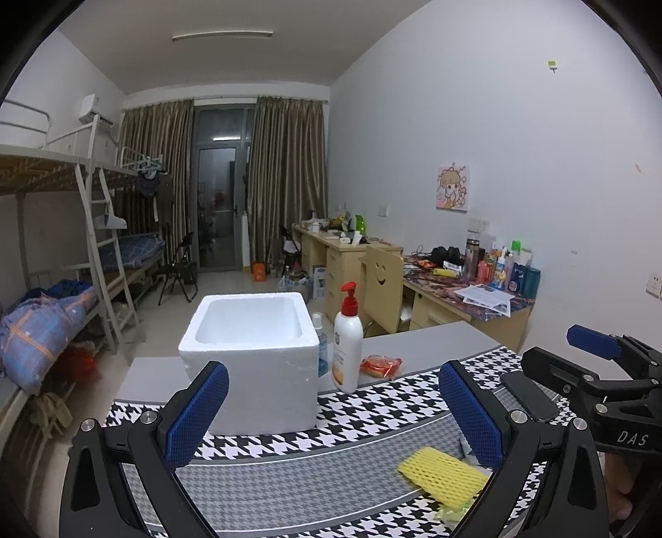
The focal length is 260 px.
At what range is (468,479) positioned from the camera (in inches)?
8.37

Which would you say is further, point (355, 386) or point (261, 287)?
point (261, 287)

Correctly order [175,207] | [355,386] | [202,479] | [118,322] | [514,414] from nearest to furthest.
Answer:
[514,414], [202,479], [355,386], [118,322], [175,207]

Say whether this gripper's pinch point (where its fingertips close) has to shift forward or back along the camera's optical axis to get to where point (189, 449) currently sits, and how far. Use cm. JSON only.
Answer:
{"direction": "back", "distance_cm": 6.5}

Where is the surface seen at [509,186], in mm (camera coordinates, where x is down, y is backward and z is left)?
(-556, -1066, -963)

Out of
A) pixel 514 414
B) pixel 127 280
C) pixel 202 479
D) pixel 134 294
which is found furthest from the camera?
pixel 134 294

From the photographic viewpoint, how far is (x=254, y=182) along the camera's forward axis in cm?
337.5

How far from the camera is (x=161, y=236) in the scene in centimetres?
300.4

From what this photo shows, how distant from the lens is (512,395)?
0.40 m

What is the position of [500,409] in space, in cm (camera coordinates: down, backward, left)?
(4.2, -6.7, -5.8)

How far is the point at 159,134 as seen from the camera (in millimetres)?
2568

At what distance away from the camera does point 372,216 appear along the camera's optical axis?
2564 millimetres

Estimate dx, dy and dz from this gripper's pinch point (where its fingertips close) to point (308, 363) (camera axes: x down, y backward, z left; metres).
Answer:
(0.056, -0.169, 0.029)

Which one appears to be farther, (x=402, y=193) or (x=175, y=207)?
(x=175, y=207)

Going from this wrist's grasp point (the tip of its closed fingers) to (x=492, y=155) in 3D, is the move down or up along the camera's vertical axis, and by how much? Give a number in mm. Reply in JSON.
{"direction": "up", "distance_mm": 805}

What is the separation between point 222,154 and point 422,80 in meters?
3.01

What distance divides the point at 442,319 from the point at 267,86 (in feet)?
13.26

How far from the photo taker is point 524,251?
1.03m

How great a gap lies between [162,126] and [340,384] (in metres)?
4.15

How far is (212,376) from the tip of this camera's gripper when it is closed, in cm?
6.2

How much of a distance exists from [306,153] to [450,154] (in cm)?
264.6

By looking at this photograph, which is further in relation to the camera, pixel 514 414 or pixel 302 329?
pixel 302 329

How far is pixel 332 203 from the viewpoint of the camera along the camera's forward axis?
359.5 cm

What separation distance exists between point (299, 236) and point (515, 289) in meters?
2.82

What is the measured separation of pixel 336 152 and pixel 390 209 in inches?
66.96

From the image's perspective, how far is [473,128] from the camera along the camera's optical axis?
3.917ft

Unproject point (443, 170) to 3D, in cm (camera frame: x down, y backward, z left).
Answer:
(-82.5, -152.7, -77.3)
